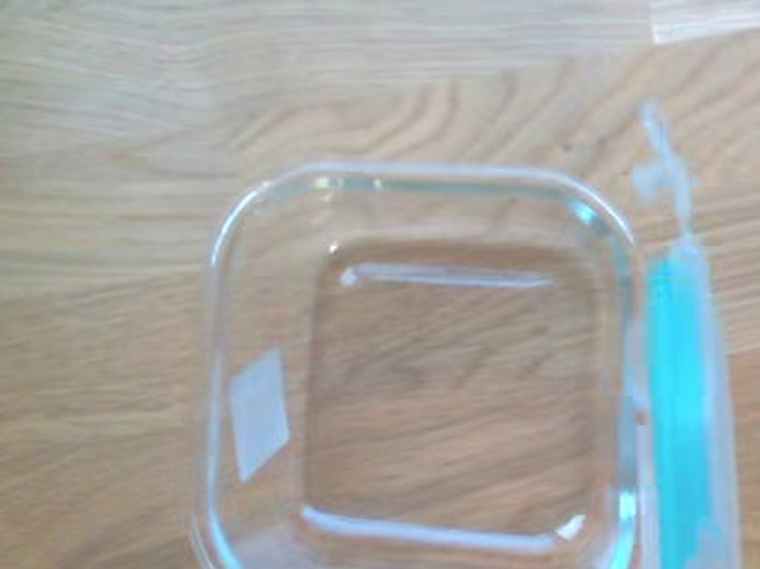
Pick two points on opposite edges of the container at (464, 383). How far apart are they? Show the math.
True size ~ 16.9 cm
Edges: (208, 369), (725, 369)
Size in the image = 725 - 208 = 517 px
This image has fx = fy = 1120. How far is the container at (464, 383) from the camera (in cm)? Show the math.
Depth = focal length * true size / size in the image = 1120 * 16.9 / 517 = 36.6 cm
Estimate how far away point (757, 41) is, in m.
0.366
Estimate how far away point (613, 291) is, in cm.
35.9
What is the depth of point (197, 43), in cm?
39.9
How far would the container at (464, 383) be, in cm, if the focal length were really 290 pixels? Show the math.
Depth = focal length * true size / size in the image = 290 * 16.9 / 517 = 9.5 cm
